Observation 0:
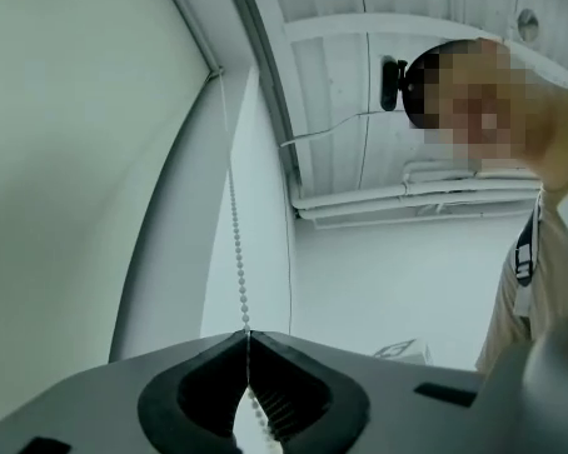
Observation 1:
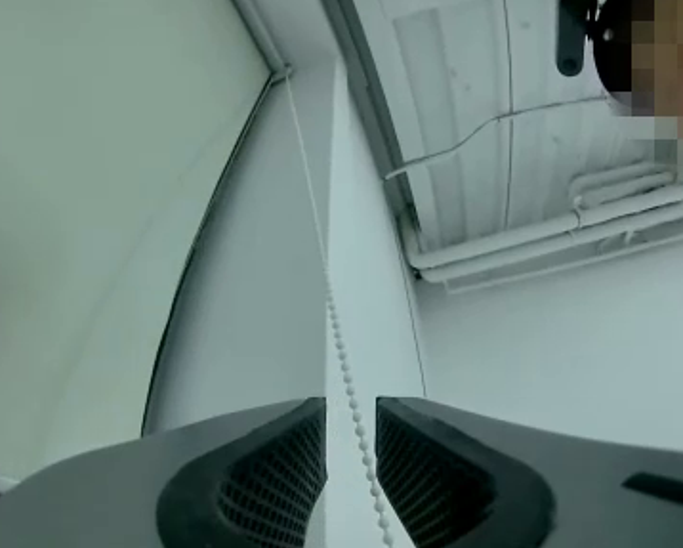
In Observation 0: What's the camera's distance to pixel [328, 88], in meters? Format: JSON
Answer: {"value_m": 1.21}
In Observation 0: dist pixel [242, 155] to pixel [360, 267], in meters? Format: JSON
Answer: {"value_m": 1.67}
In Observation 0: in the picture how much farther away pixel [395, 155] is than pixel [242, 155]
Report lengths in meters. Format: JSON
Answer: {"value_m": 1.27}
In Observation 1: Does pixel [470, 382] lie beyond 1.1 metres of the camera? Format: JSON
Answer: {"value": true}
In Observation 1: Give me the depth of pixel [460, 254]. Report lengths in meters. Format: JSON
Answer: {"value_m": 1.50}
